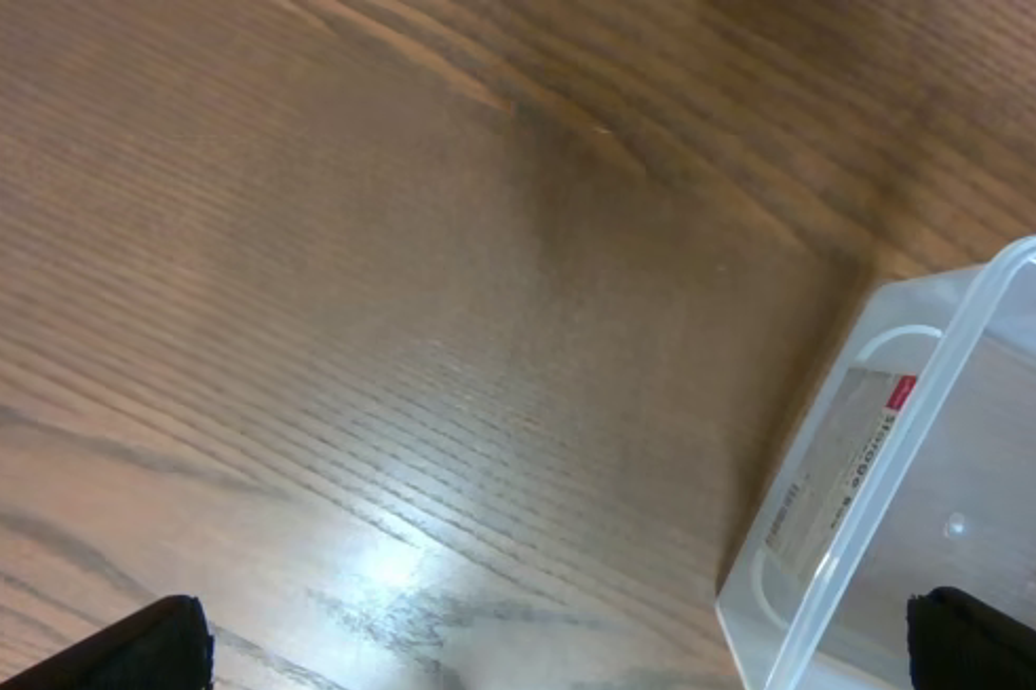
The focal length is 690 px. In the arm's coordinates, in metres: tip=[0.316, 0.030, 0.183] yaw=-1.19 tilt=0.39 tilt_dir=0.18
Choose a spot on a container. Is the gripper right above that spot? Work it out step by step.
Container: at (1015, 467)
Spot straight below the gripper: (543, 425)
Gap right in the image ≈ 0.212 m
Gap up in the image ≈ -0.020 m
Image right, in the arm's axes = (cos(yaw), sin(yaw)) = (cos(-1.19), sin(-1.19)) = (0.372, -0.928)
Image up, in the arm's axes = (-sin(yaw), cos(yaw)) = (0.928, 0.372)
Move = gap right × image right + gap up × image up = 0.212 × (0.372, -0.928) + (-0.020) × (0.928, 0.372) = (0.060, -0.204) m
Target = tip + move = (0.316, 0.030) + (0.060, -0.204) = (0.376, -0.174) m
Length of the move = √(0.060² + (-0.204)²) = 0.213 m
Lined up (within 0.02 m)? 0.213 ≥ 0.02, so no
